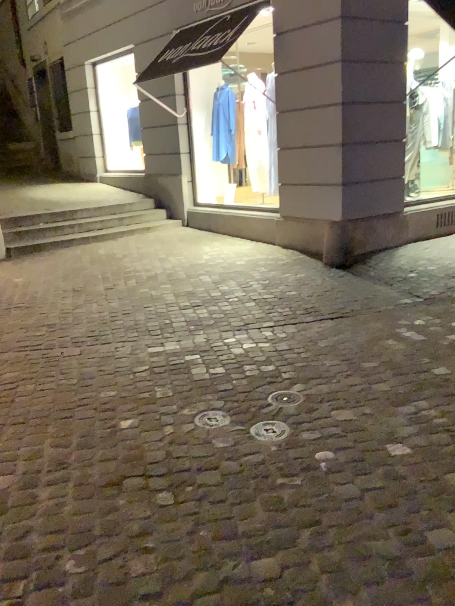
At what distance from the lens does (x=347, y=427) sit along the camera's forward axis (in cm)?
272

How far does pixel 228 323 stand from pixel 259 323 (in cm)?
23

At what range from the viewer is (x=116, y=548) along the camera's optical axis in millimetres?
1979

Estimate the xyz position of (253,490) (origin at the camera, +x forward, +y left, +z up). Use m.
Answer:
(2.26, -0.10, -0.73)

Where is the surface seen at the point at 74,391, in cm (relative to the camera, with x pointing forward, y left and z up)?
(329, 86, -50)

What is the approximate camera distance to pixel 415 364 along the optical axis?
3420 millimetres

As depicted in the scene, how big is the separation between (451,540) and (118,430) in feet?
5.05

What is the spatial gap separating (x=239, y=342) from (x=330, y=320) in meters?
0.81

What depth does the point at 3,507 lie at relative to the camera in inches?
88.3

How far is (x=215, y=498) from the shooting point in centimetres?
222

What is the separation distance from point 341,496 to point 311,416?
0.67m

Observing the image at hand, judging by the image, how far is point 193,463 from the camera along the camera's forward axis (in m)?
2.47

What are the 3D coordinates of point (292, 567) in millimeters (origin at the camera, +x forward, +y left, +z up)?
(1849, -205, -838)

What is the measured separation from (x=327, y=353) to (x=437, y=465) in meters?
1.38

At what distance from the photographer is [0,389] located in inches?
134

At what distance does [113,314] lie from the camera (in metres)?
4.89

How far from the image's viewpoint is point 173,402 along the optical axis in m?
3.07
